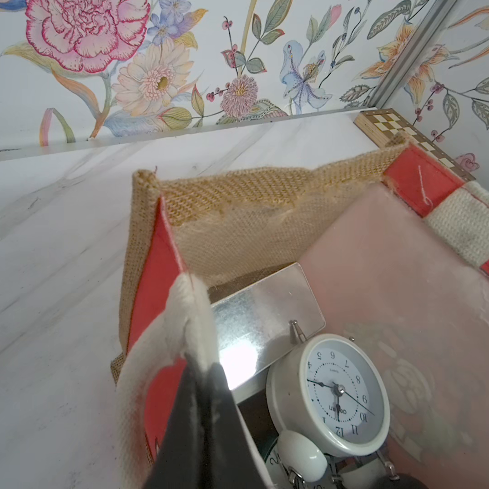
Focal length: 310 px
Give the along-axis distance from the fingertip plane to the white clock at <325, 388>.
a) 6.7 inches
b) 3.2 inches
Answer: b) 3.2 inches
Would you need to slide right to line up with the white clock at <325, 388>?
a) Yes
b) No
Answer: a) Yes
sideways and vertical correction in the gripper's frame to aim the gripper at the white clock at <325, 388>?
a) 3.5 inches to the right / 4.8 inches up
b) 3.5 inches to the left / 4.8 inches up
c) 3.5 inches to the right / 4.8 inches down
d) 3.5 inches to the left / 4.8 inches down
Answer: c) 3.5 inches to the right / 4.8 inches down
